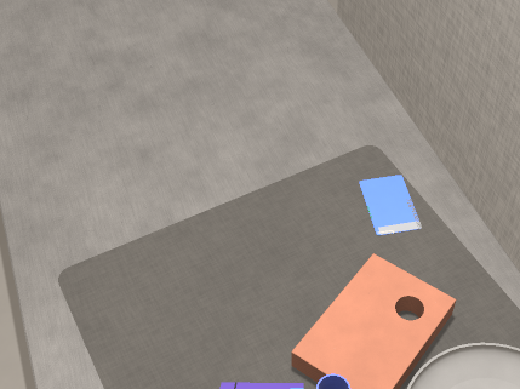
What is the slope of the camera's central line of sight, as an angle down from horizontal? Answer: 49°
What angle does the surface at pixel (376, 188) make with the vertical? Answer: 90°
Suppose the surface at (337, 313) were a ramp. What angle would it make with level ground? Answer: 0°
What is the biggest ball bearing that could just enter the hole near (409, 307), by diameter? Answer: 3.0 centimetres
